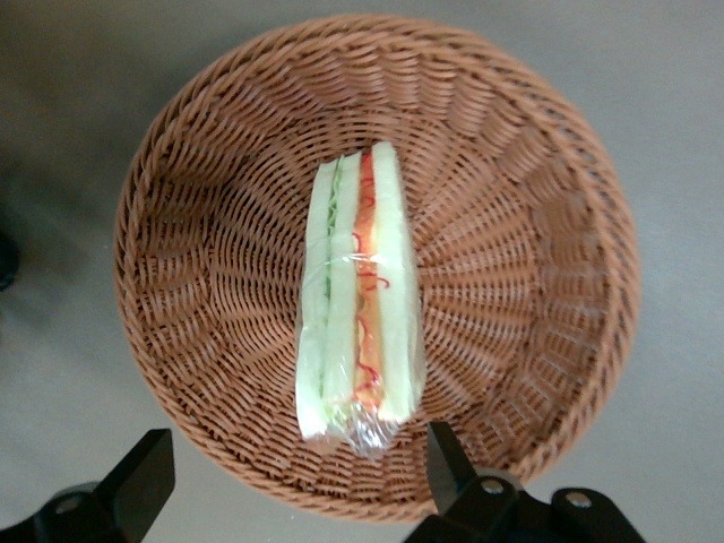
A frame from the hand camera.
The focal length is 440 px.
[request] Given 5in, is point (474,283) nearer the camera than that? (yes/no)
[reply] no
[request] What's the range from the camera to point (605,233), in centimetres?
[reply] Point (605,233) sits about 21.1cm away.
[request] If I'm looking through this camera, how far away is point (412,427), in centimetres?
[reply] Looks like 30.7cm.
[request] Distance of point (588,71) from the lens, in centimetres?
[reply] It's about 24.6cm away.
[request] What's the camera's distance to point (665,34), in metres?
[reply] Approximately 0.237m.
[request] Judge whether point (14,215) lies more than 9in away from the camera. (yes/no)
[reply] yes
